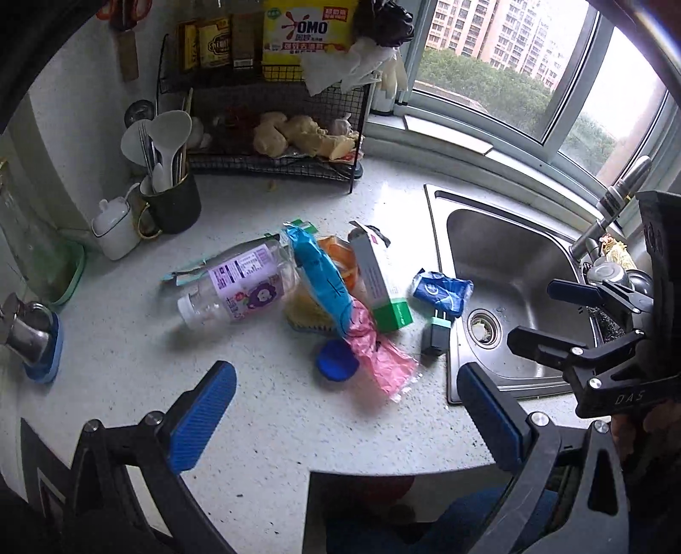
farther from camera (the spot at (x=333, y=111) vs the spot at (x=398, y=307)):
The spot at (x=333, y=111)
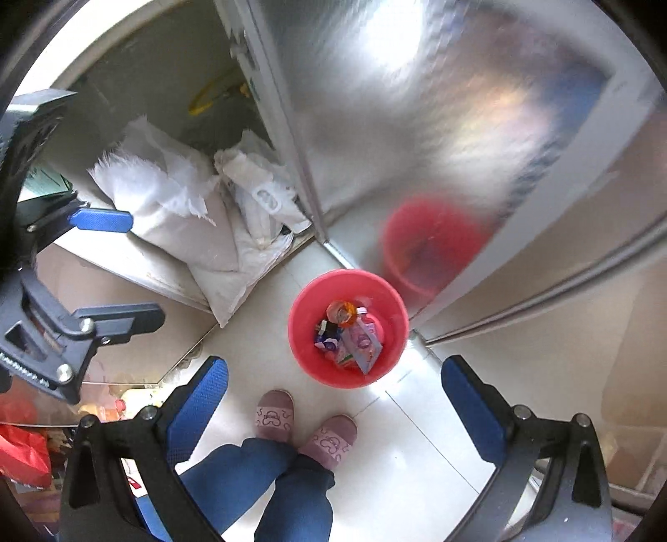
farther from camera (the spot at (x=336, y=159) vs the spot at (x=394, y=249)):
The spot at (x=394, y=249)
